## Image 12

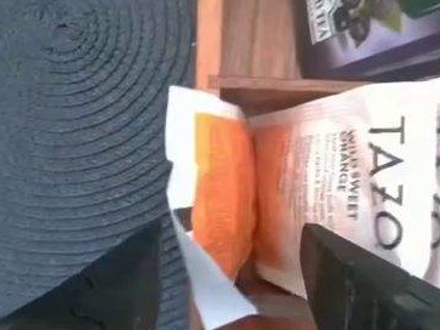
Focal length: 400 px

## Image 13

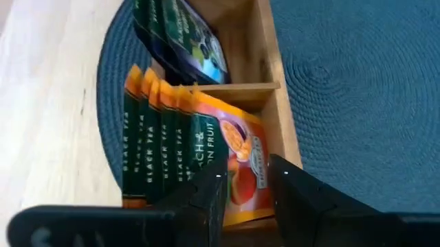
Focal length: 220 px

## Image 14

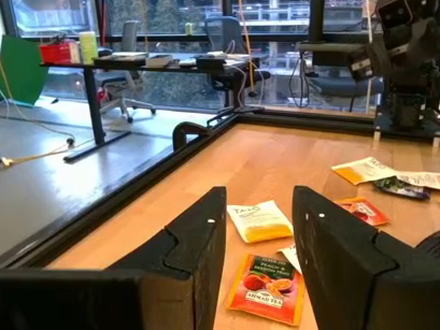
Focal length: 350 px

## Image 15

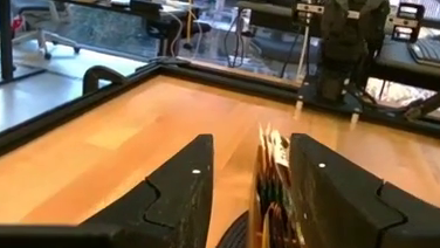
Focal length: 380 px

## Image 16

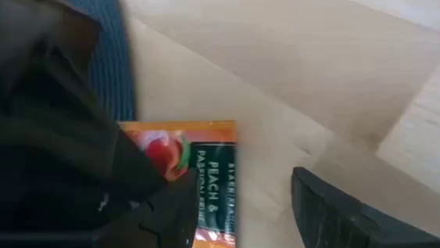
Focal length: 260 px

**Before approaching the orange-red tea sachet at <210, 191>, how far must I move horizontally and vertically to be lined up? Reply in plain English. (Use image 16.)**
Translate 0.7in to the left and 0.5in down.

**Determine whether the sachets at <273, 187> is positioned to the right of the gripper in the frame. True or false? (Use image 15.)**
True.

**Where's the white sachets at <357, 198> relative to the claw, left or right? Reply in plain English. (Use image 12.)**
Right, I think.

